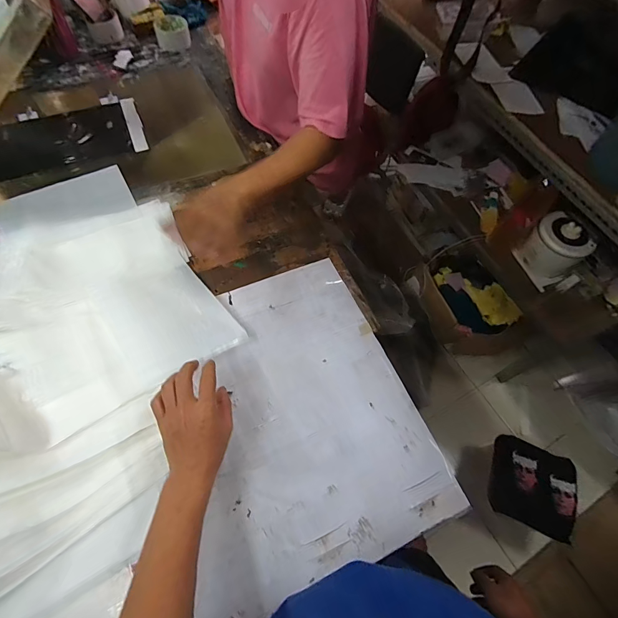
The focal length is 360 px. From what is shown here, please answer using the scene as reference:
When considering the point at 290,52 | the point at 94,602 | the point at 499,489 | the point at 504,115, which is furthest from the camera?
the point at 499,489

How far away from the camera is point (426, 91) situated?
1334 millimetres

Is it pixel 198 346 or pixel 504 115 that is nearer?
pixel 198 346

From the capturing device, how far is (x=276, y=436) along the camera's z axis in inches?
21.13

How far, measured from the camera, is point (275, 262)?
68.6 centimetres

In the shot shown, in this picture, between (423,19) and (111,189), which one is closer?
(111,189)

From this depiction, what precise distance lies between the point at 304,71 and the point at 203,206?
1.031 ft

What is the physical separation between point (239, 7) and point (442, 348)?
126.3cm

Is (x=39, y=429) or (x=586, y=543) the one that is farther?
(x=586, y=543)

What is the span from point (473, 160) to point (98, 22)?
1.381 m

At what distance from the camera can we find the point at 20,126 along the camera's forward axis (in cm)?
84.4

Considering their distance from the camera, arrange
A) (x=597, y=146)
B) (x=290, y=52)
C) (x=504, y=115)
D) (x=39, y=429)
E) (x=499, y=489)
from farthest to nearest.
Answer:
(x=499, y=489) → (x=504, y=115) → (x=597, y=146) → (x=290, y=52) → (x=39, y=429)

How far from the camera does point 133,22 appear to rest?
102.2 centimetres

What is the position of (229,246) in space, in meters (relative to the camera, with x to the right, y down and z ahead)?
(-0.128, -0.099, 0.581)

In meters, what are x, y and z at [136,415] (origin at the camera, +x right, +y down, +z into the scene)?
(-0.252, 0.157, 0.526)

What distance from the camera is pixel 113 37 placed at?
1.002 metres

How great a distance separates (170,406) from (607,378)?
164.6 centimetres

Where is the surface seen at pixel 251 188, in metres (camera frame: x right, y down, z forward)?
(-0.098, -0.201, 0.613)

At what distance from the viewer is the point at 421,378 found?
1385 mm

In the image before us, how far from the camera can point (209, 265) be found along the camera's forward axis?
674 mm

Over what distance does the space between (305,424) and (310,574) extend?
0.188 metres

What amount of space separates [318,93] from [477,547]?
1429mm

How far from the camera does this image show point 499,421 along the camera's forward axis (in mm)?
1406
